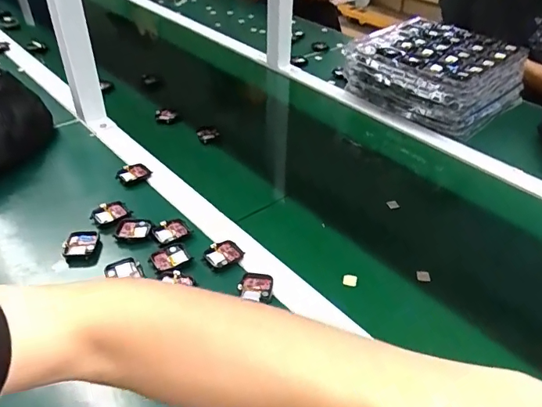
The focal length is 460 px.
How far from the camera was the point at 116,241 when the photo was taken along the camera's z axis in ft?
1.981

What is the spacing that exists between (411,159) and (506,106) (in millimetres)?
213

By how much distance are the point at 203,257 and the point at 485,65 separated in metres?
0.631

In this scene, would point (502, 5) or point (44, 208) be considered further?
point (502, 5)

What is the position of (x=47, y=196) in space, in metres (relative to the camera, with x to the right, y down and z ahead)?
(-0.327, -0.011, 0.695)

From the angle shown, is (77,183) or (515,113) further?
(515,113)

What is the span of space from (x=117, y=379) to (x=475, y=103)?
755 millimetres

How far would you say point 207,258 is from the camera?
1.886 feet

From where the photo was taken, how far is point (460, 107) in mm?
787

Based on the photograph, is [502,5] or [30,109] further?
[502,5]

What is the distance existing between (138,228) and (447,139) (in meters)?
0.574

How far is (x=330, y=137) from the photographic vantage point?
1.050 metres

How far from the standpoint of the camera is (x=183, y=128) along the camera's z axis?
92.6 centimetres

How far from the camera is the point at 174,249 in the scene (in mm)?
580

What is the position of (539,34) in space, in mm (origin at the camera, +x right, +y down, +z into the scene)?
(642, -406, 1072)

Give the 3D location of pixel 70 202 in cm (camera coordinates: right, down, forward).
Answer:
(-28.6, -0.2, 67.7)

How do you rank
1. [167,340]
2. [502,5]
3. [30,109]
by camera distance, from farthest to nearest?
[502,5] > [30,109] > [167,340]

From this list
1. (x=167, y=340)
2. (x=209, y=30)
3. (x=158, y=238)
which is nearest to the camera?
(x=167, y=340)

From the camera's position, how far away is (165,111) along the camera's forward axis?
0.884 m

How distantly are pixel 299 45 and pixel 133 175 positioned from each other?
74.4 cm

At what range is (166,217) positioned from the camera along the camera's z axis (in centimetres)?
63.4

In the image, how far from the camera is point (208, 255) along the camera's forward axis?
1.883 ft

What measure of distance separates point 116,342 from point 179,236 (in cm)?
33.7
